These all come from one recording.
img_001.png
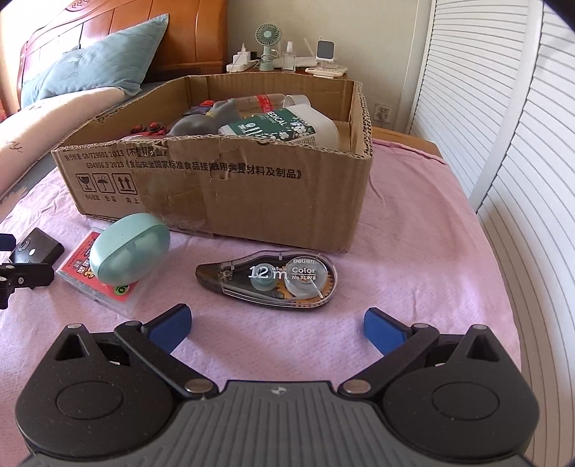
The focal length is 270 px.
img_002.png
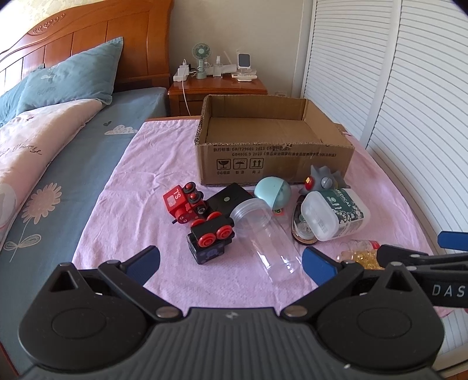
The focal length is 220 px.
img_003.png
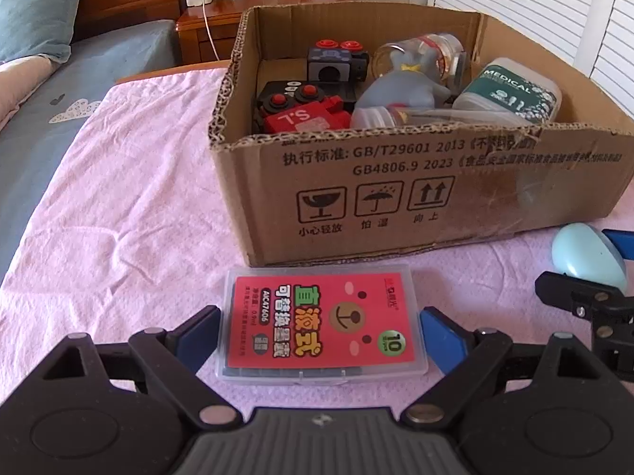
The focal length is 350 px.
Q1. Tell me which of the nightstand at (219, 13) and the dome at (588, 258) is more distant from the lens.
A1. nightstand

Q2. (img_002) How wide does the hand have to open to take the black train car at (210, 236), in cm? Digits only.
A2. 5.5

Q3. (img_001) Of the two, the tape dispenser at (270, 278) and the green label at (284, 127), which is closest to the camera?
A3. tape dispenser

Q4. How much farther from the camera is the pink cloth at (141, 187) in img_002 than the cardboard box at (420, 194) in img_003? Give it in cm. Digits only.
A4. 19.1

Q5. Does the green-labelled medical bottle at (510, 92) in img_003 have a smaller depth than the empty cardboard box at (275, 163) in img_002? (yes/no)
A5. Yes.

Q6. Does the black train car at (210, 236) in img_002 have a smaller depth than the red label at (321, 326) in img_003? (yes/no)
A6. No.

